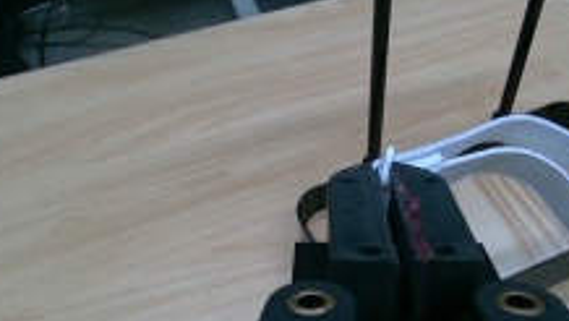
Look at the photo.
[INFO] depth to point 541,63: 42.7 centimetres
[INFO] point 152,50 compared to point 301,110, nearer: point 301,110
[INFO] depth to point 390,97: 41.3 centimetres
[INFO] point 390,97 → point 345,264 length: 34.7 centimetres
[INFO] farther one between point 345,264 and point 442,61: point 442,61
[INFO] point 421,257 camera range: 7.8 centimetres
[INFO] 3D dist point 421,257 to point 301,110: 33.9 centimetres
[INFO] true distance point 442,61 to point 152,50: 23.7 centimetres
